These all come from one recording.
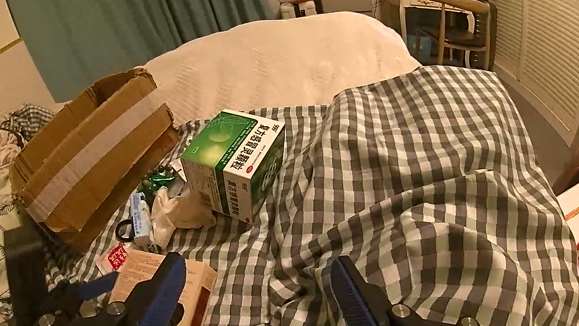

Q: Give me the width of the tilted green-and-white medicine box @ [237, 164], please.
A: about 9.5 cm
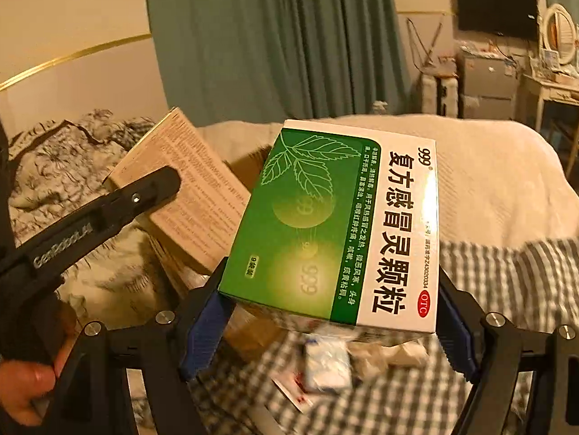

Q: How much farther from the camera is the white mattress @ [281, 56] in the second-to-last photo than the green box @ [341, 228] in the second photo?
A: 41.1 cm
